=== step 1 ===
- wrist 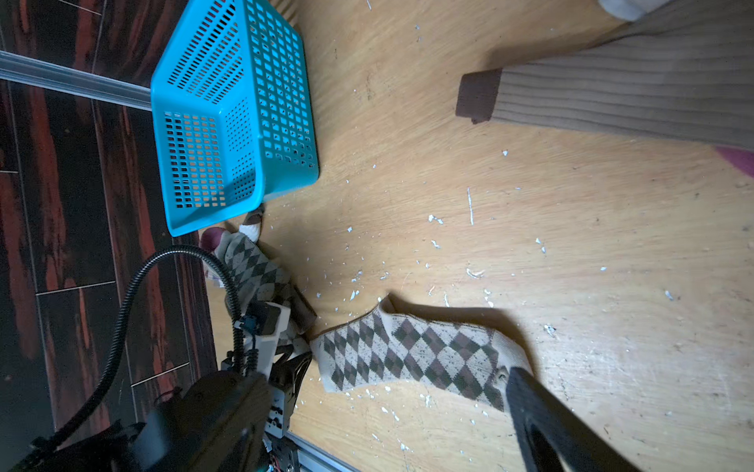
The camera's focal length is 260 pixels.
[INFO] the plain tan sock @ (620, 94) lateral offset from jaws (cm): right 15.4
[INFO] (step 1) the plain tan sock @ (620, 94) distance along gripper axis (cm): 12.9
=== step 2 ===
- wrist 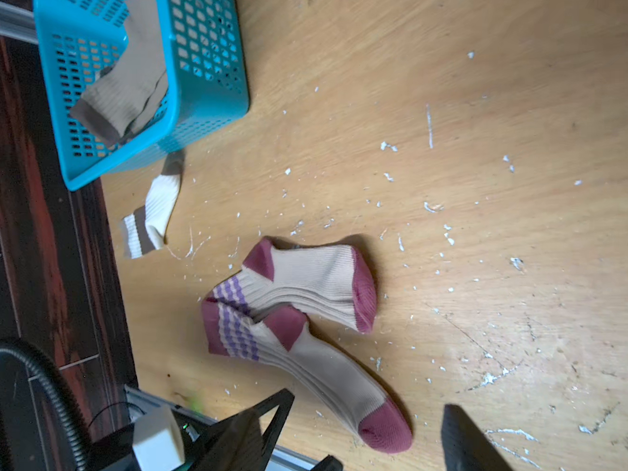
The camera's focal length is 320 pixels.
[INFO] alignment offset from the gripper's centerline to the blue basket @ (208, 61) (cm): left 12.9; up 9.9
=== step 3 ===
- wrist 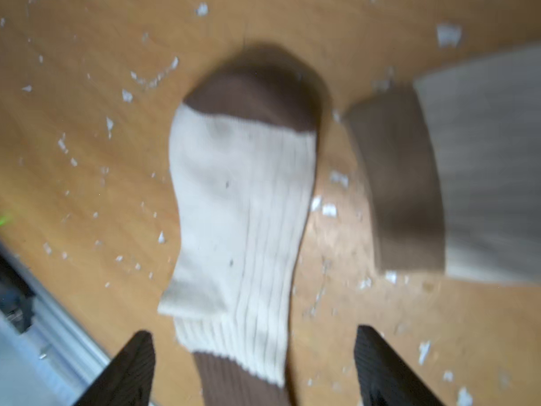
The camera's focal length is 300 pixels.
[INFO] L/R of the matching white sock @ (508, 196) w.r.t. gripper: right
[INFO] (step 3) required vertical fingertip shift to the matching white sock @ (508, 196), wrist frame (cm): up 3.4
